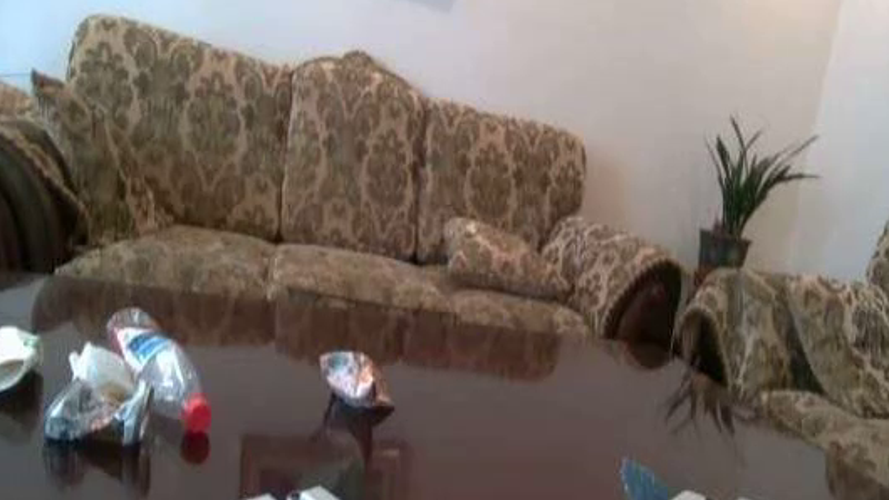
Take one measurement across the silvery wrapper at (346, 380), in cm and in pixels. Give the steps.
True size ≈ 8.0 cm
Edges: (326, 380), (384, 380)
Size in the image = 384 − 326 = 58 px
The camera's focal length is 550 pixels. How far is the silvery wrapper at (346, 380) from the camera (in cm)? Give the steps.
Depth = focal length × true size ÷ size in the image = 550 × 8.0 ÷ 58 = 75.9 cm
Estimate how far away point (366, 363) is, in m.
0.761
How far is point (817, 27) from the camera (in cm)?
275.7
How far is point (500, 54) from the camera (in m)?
2.419
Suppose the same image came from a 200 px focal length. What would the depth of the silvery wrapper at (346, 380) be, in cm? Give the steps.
Depth = focal length × true size ÷ size in the image = 200 × 8.0 ÷ 58 = 27.6 cm
